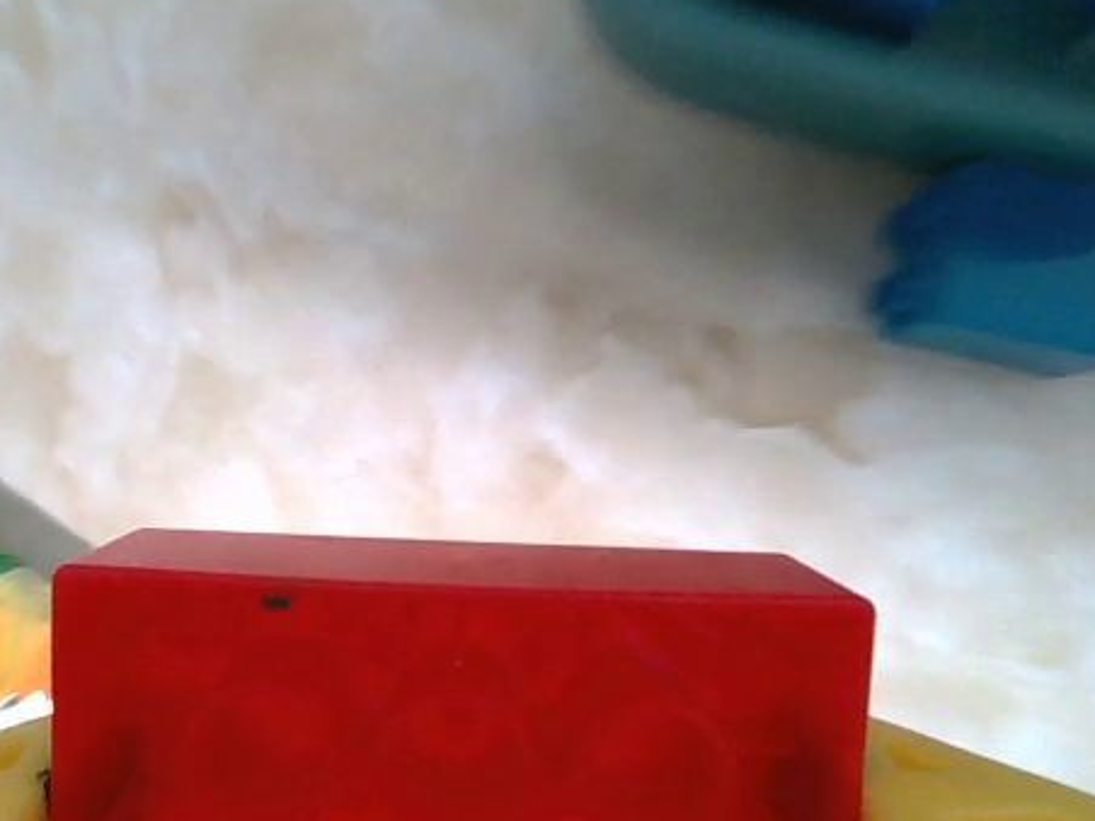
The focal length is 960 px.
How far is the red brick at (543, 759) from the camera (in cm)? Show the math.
Actual size ≈ 6.2 cm
Opposite edges: (51, 743), (864, 771)
Size in pixels = sqrt((864 - 51)^2 + (771 - 743)^2) = 813 px
Distance = focal length * actual size / size in pixels = 960 * 6.2 / 813 = 7.3 cm
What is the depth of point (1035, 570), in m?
0.20
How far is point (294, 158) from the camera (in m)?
0.22
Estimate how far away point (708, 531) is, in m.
0.21
